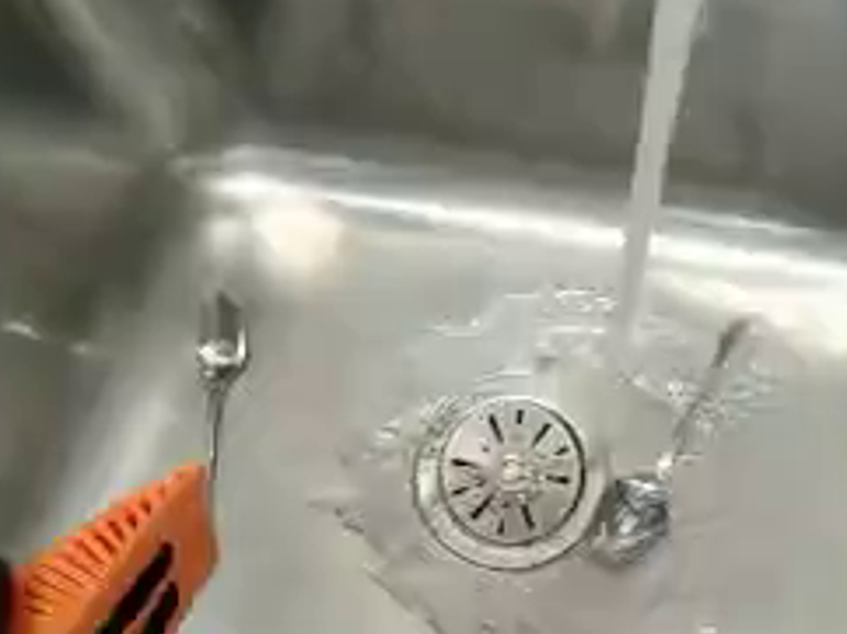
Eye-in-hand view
Prompt: Where the round drain located at <505, 457> currently is, that's where the small metal spoon located at <635, 502> should go; what's the move in the camera's left/right, up/down and forward/back directions? Use cm. Count right and down and forward as positive.
Response: -7.5, -2.3, 1.5

Prompt: With an aperture of 4 cm, is the gripper wide enough for the round drain located at <505, 457>?
Response: No.

